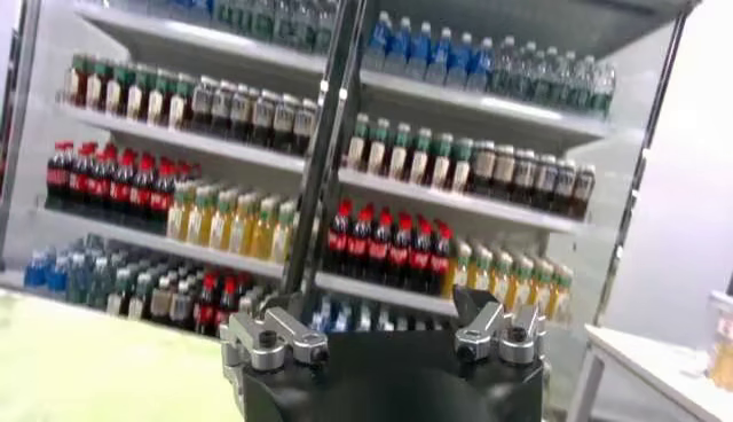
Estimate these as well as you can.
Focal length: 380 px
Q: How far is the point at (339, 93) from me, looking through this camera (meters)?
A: 1.144 meters
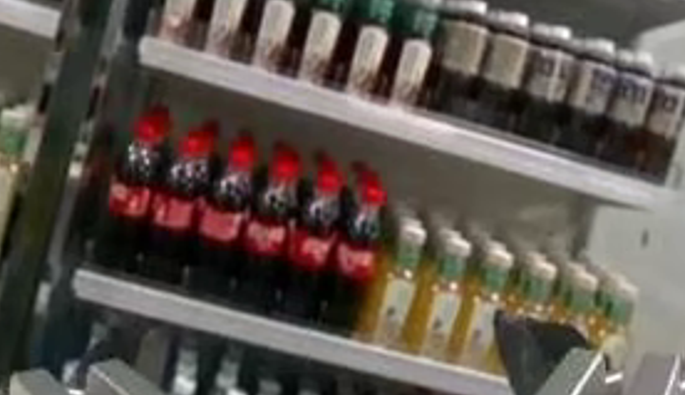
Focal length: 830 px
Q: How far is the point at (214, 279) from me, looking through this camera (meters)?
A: 1.268 meters
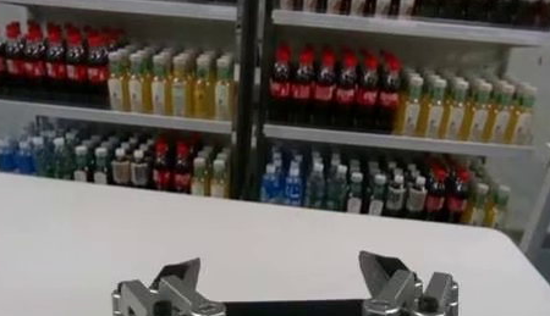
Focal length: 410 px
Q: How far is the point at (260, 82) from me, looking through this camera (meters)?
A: 1.258 meters
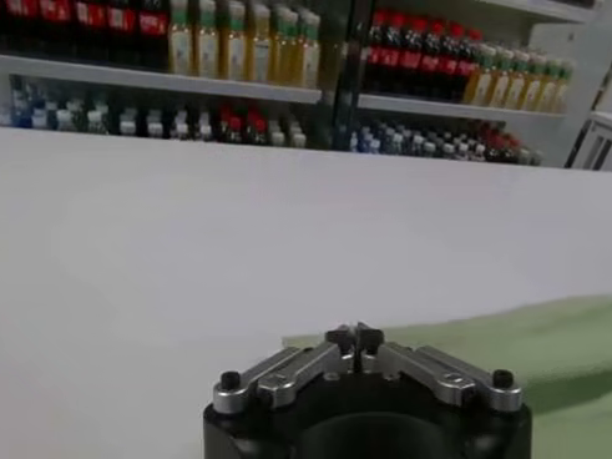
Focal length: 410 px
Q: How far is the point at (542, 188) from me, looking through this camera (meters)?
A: 0.606 meters
